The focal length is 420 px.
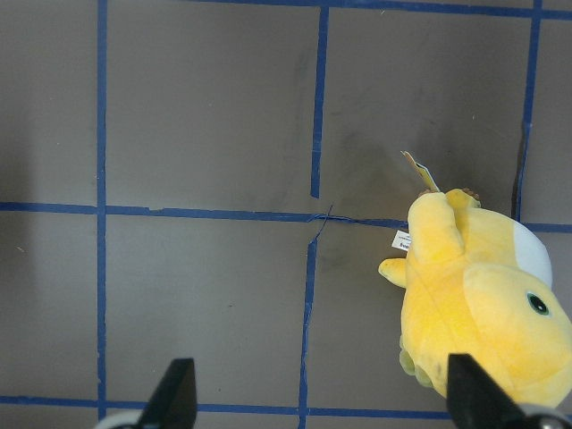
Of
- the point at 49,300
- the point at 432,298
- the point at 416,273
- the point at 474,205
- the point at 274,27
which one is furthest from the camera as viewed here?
the point at 49,300

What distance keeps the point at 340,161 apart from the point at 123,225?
0.258 m

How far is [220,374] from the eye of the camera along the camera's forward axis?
49.4 cm

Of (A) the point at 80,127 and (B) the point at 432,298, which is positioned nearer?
(B) the point at 432,298

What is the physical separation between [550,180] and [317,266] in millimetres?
283

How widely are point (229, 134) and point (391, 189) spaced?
192 mm

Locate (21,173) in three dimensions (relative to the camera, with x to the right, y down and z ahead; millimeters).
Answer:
(-300, -48, 468)

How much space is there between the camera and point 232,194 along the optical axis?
47.1 centimetres

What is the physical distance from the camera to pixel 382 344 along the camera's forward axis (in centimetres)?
49.0

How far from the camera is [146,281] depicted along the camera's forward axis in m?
0.482

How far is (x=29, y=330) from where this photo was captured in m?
0.488

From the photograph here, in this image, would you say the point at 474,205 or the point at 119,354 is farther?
the point at 119,354

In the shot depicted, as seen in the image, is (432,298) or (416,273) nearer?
(432,298)

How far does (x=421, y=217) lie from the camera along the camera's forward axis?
35.4cm

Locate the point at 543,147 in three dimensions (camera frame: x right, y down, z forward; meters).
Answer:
(0.290, -0.077, 0.467)

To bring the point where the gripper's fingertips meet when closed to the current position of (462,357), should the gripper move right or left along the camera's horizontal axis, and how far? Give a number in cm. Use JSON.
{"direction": "right", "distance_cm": 4.7}

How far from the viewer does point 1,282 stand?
48.1 cm

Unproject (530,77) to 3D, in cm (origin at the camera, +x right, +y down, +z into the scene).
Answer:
(27.0, -15.4, 45.8)

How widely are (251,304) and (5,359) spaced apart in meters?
0.302

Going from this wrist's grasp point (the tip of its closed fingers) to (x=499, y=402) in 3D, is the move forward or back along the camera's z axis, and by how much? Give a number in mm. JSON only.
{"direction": "back", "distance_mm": 48}

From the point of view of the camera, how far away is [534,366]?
10.64 inches

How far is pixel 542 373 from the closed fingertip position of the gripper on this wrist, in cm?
19.4

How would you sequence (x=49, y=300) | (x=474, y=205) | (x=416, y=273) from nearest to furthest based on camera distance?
(x=416, y=273) → (x=474, y=205) → (x=49, y=300)

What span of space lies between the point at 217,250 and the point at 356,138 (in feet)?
0.665

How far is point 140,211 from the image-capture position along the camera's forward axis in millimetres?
474

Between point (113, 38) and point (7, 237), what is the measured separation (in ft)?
0.841

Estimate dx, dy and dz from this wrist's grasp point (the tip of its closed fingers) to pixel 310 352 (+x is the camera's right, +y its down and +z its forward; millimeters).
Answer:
(15, 104, 331)
